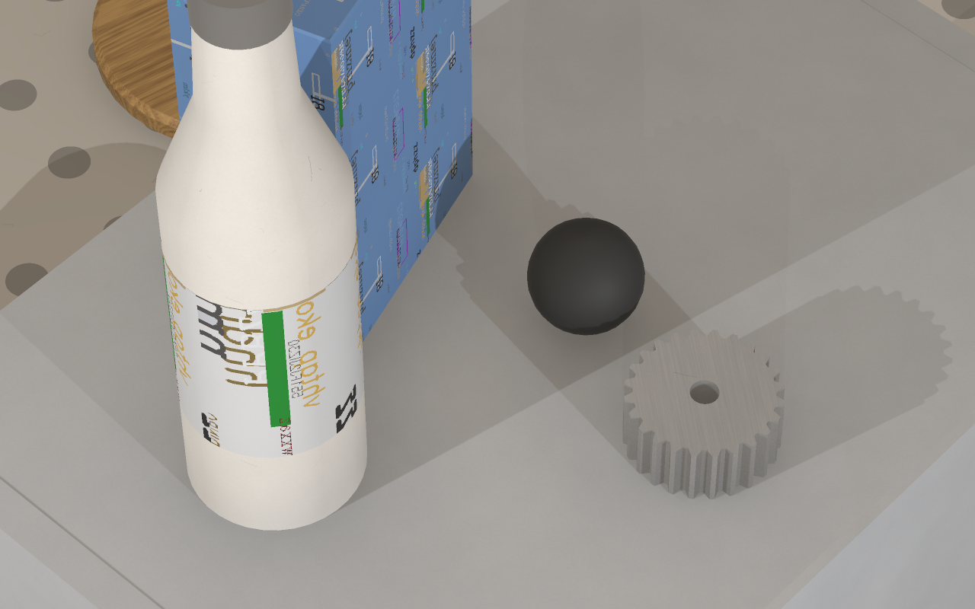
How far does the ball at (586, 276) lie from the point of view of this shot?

1.21 metres

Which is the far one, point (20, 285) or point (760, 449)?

point (20, 285)

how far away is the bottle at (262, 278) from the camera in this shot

1.09 metres

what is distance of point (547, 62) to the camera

1.32 metres

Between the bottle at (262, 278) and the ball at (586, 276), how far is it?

0.16 metres

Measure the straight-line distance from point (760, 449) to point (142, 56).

0.58 metres

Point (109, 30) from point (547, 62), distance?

0.43 metres

